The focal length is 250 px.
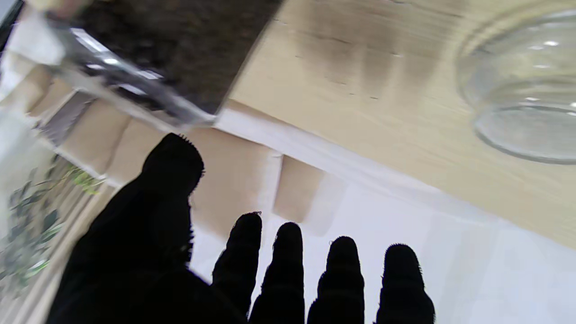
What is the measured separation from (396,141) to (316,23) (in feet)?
0.677

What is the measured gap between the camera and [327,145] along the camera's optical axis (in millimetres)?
481

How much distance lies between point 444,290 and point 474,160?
0.753 feet

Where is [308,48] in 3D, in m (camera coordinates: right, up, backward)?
(0.030, 0.118, -0.247)

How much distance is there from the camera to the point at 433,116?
0.804 feet

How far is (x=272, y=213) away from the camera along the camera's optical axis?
459 mm

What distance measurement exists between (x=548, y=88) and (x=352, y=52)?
0.135m

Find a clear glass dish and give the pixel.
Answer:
[527,86]

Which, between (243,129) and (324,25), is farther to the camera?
(243,129)

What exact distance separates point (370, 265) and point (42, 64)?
3.753ft

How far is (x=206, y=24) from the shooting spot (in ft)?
0.423

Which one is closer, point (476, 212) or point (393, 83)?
point (393, 83)

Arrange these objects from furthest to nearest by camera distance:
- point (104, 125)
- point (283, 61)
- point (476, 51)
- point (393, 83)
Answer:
point (104, 125)
point (283, 61)
point (393, 83)
point (476, 51)

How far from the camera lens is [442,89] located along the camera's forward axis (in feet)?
0.665

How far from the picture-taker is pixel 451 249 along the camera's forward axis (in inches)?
15.72

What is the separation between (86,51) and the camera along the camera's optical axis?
0.113m

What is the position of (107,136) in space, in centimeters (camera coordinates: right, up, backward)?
(-41.9, 7.4, -59.9)

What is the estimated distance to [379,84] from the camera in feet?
0.788
